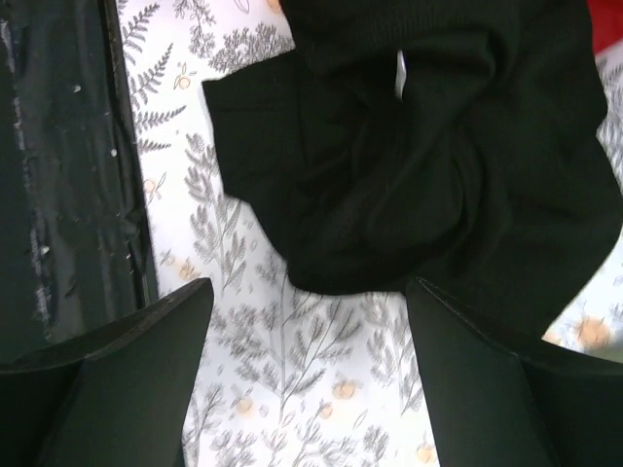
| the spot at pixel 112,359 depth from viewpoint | 75mm |
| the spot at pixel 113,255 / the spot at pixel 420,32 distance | 228mm |
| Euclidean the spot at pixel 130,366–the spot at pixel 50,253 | 226mm |
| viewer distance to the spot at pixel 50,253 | 259mm |
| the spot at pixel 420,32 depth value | 151mm |
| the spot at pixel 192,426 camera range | 255mm |
